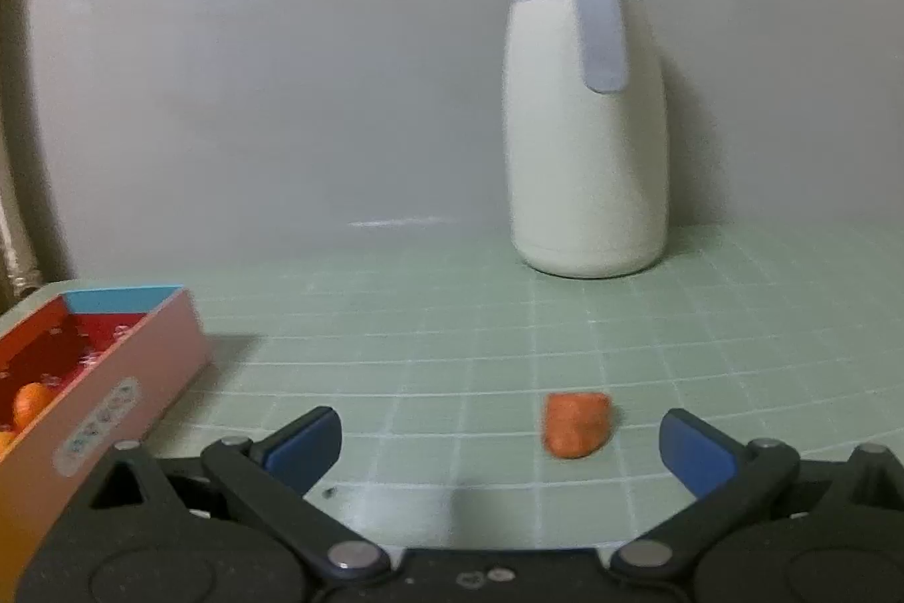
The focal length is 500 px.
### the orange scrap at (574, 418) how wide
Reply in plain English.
That'd be about 3.0 cm.

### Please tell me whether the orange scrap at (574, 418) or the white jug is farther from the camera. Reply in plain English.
Probably the white jug.

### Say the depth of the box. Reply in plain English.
21.1 cm, roughly.

